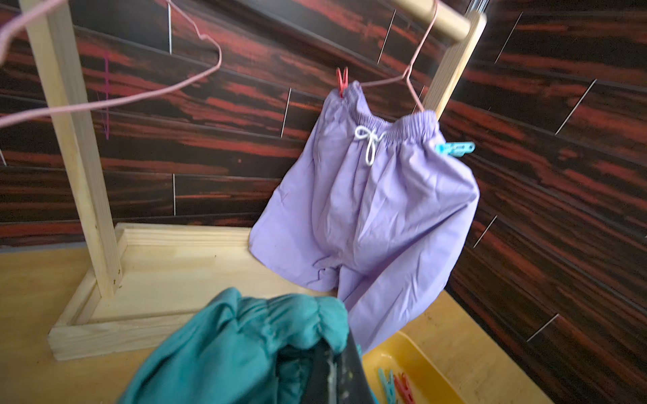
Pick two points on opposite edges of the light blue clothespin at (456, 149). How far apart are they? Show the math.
Actual span ≈ 5.7 cm
Edges: (435, 150), (474, 149)
Span in the image = √((474 − 435)² + (150 − 149)²) = 39 px
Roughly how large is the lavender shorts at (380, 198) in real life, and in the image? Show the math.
Actual span ≈ 42.1 cm
Edges: (329, 290), (431, 111)
Span in the image = √((431 − 329)² + (290 − 111)²) = 206 px
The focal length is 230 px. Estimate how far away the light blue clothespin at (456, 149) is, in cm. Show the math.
Depth = focal length × actual span / span in the image = 230 × 5.7 / 39 = 33.6 cm
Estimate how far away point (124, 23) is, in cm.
34.5
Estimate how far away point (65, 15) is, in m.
0.23
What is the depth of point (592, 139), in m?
0.48
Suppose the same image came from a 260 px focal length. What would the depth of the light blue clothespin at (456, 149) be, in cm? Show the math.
Depth = focal length × actual span / span in the image = 260 × 5.7 / 39 = 38.0 cm
